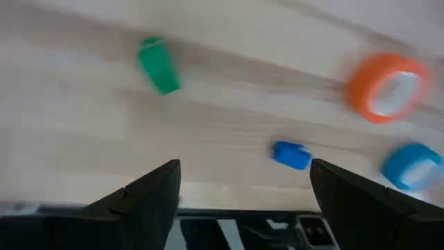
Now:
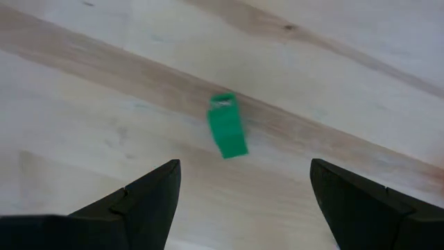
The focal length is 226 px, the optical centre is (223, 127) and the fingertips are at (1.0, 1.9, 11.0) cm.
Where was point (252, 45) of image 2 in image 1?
out of view
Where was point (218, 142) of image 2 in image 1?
[153, 78]
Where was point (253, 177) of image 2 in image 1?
[191, 109]
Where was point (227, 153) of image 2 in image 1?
[163, 89]
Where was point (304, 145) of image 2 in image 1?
[230, 76]
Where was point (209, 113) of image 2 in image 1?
[140, 54]
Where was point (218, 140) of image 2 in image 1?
[152, 77]
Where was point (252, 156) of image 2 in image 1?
[186, 90]
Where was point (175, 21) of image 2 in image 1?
out of view
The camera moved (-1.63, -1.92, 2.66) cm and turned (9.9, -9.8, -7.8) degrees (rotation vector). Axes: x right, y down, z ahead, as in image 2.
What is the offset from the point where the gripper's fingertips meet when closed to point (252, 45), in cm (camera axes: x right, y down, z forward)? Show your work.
In image 1: out of view, so can't triangulate
Depth by eye ≈ 13.2 cm
Right of the camera = (x - centre x) × depth / focal length = (252 - 223) × 13.2 / 226 = 1.7 cm
Down from the camera = (y - centre y) × depth / focal length = (45 - 127) × 13.2 / 226 = -4.8 cm
Offset = (right, down, depth) - fingertips = (1.7, -4.8, 13.2) - (1.0, 1.9, 11.0) = (0.7, -6.7, 2.2) cm
Between the fingers? no
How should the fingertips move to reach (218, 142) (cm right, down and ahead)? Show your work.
In image 1: (153, 78)
Lens distortion: small
Without the rotation = (153, 78) rotated by (-9.9, 9.8, 7.8) degrees = (199, 113)
Shift in y = 113 - 142 = -29 px
Pixels from centre = 113 - 127 = -14 px
Depth = (focal length × move down - pixels from centre × move ahead) / shift = (226 × (-1.92) - (-14) × 2.66) / (-29) = (-433.92 - (-37.24)) / (-29) = -396.68 / (-29) = 13.7 cm
Right of the camera = (x - centre x) × depth / focal length = (218 - 223) × 13.7 / 226 = -0.3 cm
Down from the camera = (y - centre y) × depth / focal length = (142 - 127) × 13.7 / 226 = 0.9 cm
Offset = (right, down, depth) - fingertips = (-0.3, 0.9, 13.7) - (1.0, 1.9, 11.0) = (-1.3, -1.0, 2.7) cm
Between the fingers? no
